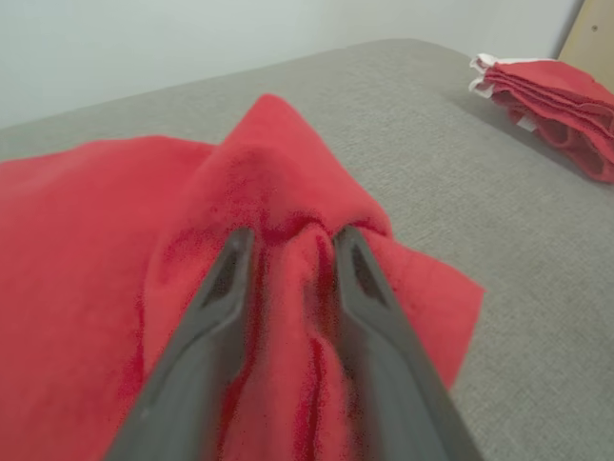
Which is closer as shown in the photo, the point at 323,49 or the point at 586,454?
the point at 586,454

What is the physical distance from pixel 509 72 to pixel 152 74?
38.8 centimetres

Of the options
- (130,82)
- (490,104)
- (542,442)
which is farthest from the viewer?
(130,82)

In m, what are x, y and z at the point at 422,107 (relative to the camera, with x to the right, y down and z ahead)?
(0.098, -0.105, 0.395)

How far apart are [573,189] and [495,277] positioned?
132 mm

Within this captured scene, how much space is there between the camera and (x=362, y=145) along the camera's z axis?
0.331 metres

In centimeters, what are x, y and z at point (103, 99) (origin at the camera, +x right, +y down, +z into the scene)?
(-23.4, -15.1, 51.5)

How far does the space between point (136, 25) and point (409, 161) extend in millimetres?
356

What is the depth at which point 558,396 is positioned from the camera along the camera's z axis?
0.216m

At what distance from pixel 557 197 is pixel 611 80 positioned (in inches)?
39.50

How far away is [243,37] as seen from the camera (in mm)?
588

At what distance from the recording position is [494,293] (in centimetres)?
24.9

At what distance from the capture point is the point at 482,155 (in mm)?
348

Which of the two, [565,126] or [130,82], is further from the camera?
[130,82]

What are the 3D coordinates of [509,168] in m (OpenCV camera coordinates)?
(0.148, -0.046, 0.342)

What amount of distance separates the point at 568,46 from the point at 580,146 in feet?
3.224

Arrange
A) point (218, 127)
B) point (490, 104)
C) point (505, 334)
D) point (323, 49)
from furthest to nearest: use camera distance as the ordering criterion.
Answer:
point (323, 49)
point (490, 104)
point (218, 127)
point (505, 334)

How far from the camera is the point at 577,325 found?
9.77 inches

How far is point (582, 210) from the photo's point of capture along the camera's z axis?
321 millimetres

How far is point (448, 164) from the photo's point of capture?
33.1cm

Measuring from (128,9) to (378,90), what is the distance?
0.286 m

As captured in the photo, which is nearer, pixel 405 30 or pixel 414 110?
pixel 414 110

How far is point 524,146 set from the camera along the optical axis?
1.217 feet
